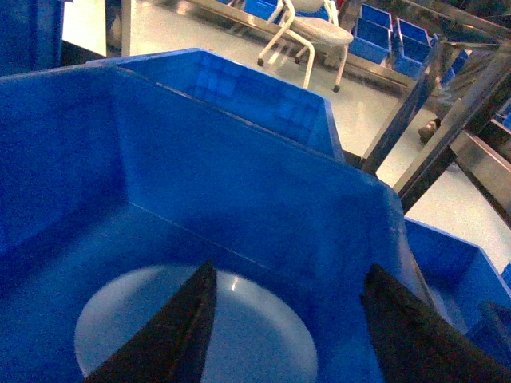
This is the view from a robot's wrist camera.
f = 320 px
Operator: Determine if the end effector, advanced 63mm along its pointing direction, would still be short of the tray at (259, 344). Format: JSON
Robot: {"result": true}
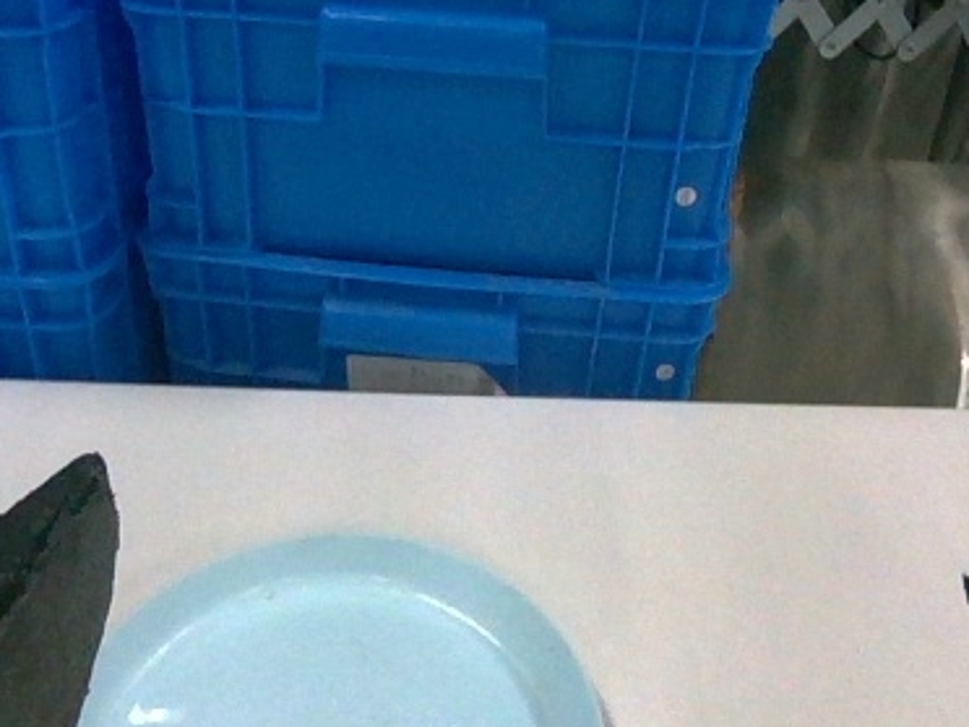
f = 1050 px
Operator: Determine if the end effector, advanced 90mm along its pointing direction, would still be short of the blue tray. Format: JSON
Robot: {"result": true}
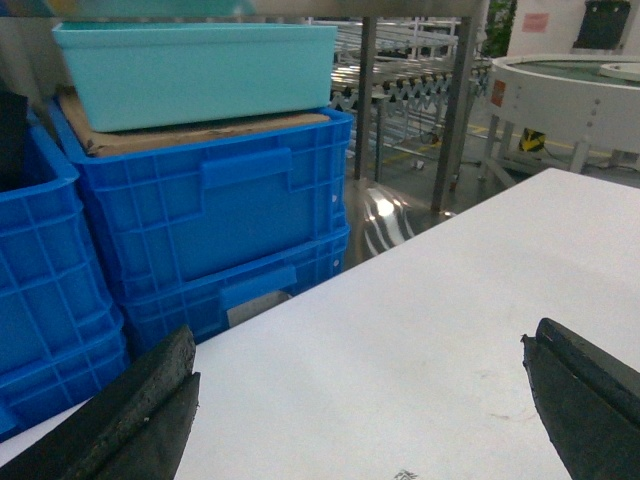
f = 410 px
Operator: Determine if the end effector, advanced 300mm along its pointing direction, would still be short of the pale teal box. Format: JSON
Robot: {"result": true}
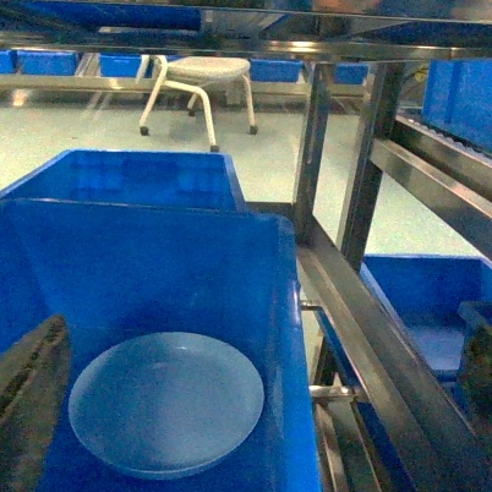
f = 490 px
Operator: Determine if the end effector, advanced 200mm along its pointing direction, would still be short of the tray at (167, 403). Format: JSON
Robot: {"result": true}
